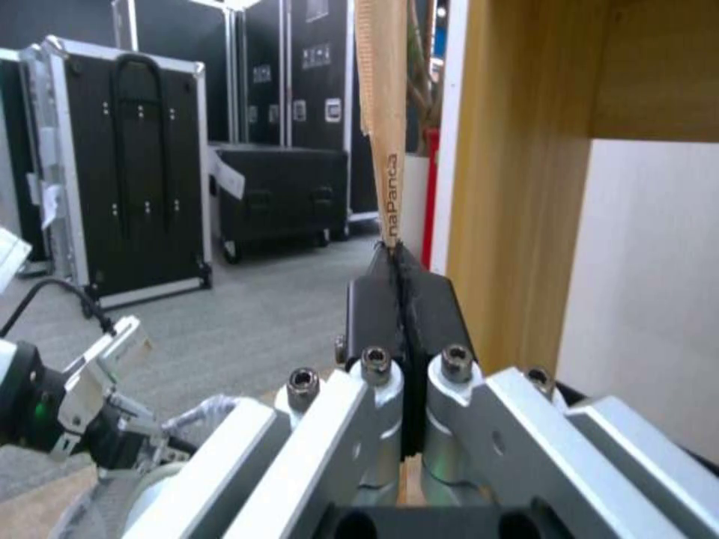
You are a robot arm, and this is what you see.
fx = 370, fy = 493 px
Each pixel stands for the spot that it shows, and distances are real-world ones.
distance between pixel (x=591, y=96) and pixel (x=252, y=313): 123 cm
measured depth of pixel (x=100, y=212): 138 cm
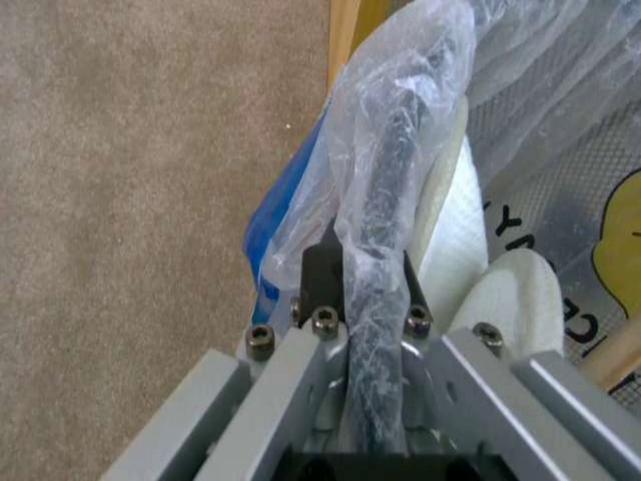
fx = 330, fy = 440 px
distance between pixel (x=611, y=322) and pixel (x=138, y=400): 40 cm
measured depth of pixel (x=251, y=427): 6 cm
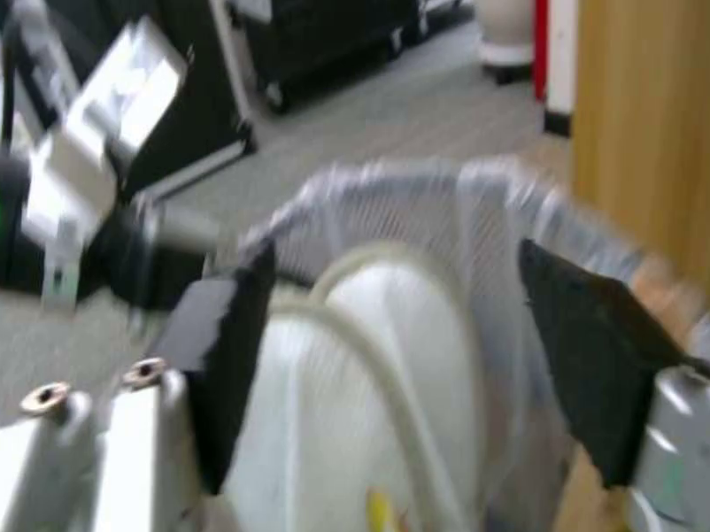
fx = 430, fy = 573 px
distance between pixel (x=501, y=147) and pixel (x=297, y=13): 97 cm
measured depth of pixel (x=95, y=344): 102 cm
